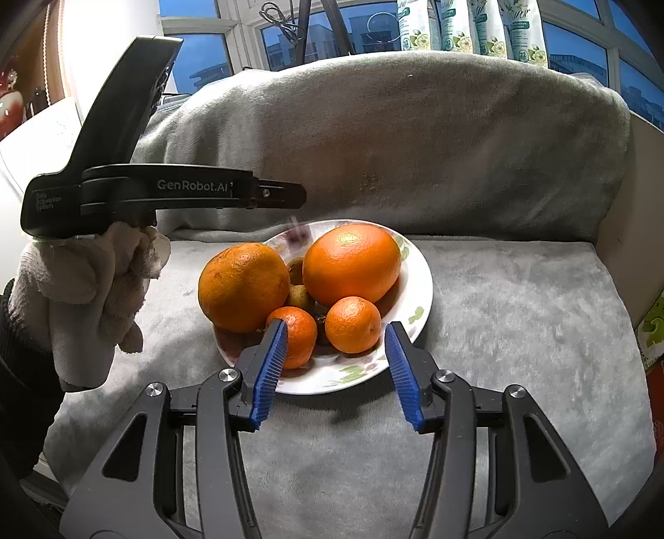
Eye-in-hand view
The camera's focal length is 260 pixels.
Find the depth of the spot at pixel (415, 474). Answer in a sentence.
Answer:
The depth of the spot at pixel (415, 474) is 10.2 cm.
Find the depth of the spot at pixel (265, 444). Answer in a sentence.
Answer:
The depth of the spot at pixel (265, 444) is 13.1 cm.
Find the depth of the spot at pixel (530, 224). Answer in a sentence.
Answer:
The depth of the spot at pixel (530, 224) is 21.3 cm.
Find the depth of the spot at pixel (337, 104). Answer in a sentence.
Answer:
The depth of the spot at pixel (337, 104) is 19.9 cm.
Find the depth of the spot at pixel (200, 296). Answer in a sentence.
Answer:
The depth of the spot at pixel (200, 296) is 16.0 cm.
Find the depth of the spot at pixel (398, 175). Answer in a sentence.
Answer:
The depth of the spot at pixel (398, 175) is 23.7 cm.
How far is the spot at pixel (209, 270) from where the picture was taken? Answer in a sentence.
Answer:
The spot at pixel (209, 270) is at a depth of 16.4 cm.
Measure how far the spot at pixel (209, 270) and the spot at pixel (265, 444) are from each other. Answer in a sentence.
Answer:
The spot at pixel (265, 444) lies at a distance from the spot at pixel (209, 270) of about 12.5 cm.
